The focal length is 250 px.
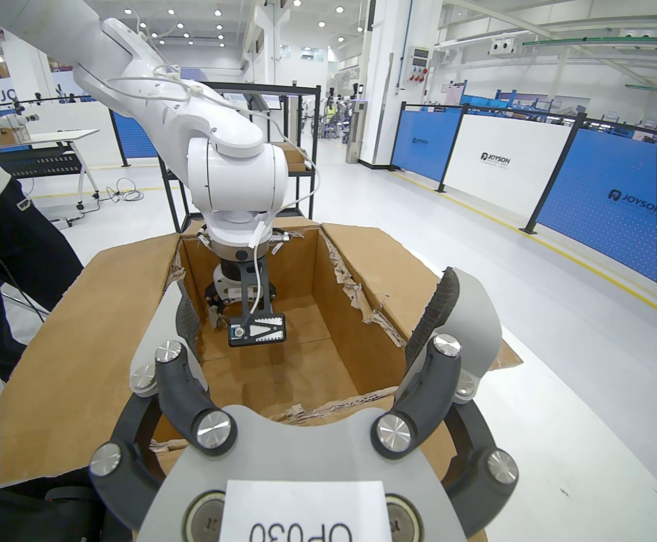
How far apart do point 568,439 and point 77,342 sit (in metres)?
0.599

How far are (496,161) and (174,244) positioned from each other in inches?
137.64

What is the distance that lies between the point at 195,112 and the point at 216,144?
0.133ft

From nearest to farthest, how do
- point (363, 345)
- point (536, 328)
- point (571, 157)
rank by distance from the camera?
1. point (363, 345)
2. point (536, 328)
3. point (571, 157)

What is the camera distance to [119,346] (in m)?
0.222

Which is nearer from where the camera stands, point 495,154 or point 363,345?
point 363,345

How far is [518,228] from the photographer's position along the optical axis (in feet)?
8.062

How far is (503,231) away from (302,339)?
2812 millimetres

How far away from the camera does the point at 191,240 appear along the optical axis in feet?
1.279

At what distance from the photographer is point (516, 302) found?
4.937ft

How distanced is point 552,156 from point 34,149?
15.280 ft

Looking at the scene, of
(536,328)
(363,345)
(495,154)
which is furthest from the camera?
(495,154)

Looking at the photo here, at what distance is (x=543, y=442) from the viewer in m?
0.302

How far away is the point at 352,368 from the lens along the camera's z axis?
1.181 feet

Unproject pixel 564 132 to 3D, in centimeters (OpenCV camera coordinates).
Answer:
(235.0, -126.0, 202.3)

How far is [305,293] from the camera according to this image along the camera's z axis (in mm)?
499

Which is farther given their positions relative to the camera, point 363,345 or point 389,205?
point 389,205

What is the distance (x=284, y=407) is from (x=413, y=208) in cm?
286.5

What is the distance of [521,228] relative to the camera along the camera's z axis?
2.456 metres

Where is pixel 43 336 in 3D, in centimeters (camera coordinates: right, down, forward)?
(-24.8, 6.2, 22.4)

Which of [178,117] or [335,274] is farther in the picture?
[335,274]

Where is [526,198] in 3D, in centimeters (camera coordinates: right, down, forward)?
(226.8, -74.2, 243.5)

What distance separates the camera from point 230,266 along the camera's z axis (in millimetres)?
327
